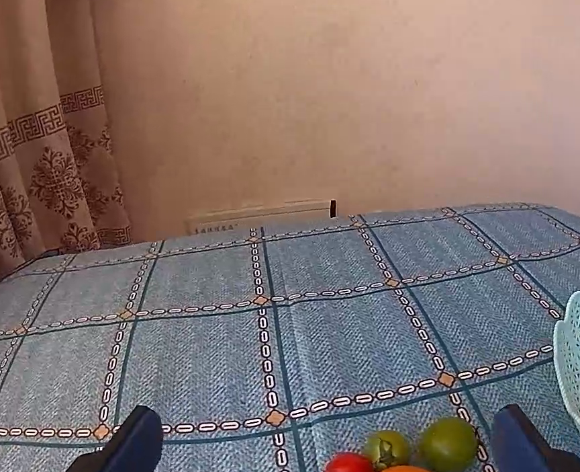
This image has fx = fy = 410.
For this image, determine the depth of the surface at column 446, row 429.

Close to 20.8 cm.

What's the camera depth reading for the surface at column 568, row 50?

98.8 cm from the camera.

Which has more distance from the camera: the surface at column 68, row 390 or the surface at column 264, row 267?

The surface at column 264, row 267, by depth.

